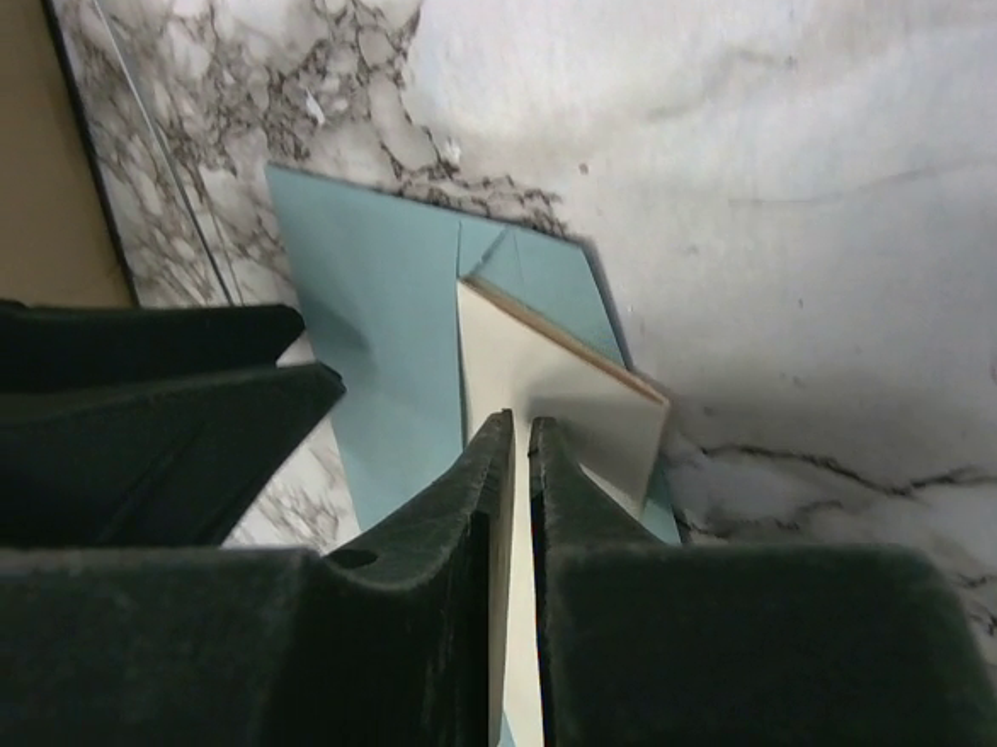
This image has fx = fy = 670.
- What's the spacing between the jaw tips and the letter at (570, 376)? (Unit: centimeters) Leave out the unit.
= 1.8
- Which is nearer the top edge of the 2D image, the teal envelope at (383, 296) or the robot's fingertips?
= the teal envelope at (383, 296)
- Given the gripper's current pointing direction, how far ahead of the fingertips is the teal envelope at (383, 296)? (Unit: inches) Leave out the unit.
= 1.9
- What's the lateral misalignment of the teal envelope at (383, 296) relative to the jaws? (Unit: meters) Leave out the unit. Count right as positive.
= -0.040
